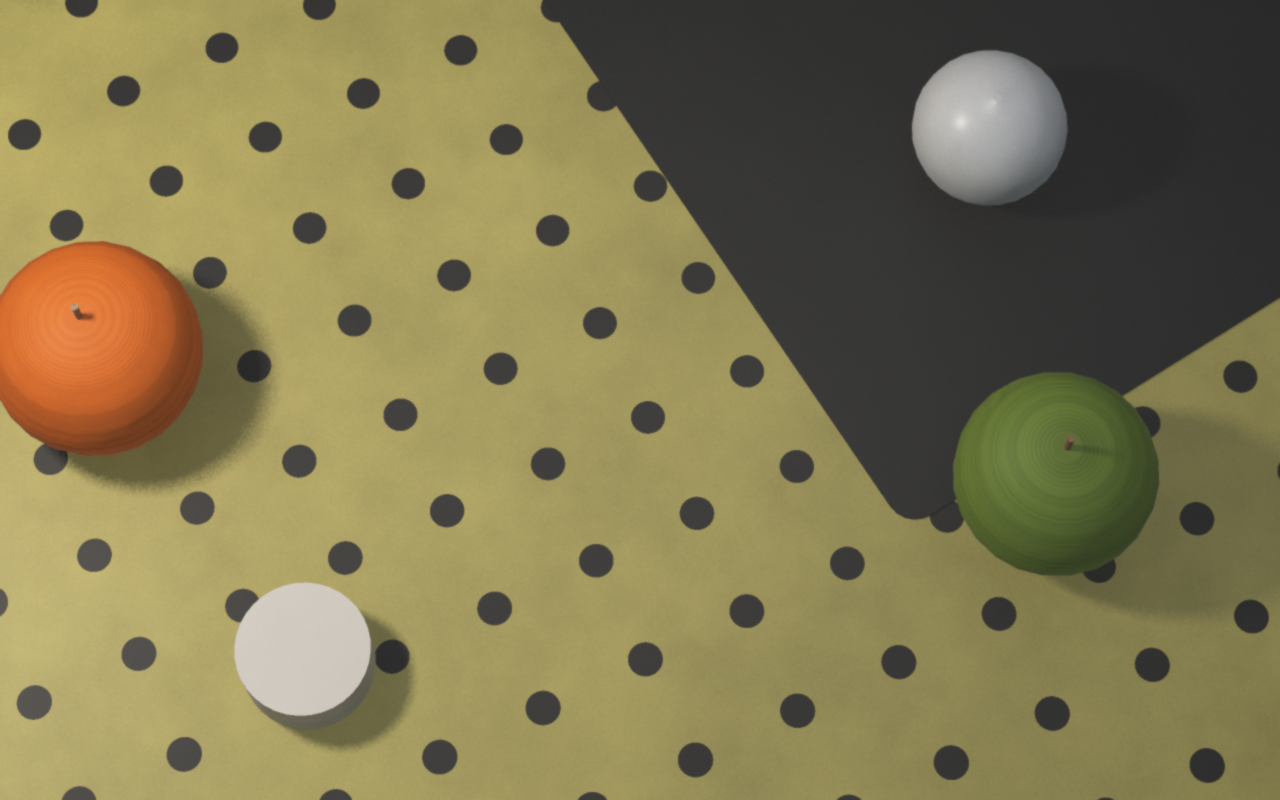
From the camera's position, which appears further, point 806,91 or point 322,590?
point 806,91

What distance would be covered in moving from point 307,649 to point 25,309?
0.15m

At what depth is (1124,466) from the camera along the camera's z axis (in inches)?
44.77

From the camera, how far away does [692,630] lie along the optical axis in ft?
3.88

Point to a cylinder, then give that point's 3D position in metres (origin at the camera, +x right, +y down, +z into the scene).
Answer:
(305, 655), at (-0.117, 0.090, 1.157)

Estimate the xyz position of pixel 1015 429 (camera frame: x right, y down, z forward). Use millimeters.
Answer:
(130, 10, 1140)

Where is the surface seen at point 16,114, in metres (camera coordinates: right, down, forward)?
(-0.235, -0.108, 1.244)

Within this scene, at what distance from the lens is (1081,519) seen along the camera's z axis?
113.4 cm

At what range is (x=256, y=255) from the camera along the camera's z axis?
1227 mm

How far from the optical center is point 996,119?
1.18m

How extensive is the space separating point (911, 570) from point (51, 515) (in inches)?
12.30

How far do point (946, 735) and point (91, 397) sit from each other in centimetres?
32.4

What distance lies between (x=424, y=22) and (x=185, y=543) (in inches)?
8.71

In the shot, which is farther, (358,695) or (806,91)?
(806,91)

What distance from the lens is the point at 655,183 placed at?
1235 millimetres

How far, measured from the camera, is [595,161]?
1238mm

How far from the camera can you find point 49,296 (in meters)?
1.15
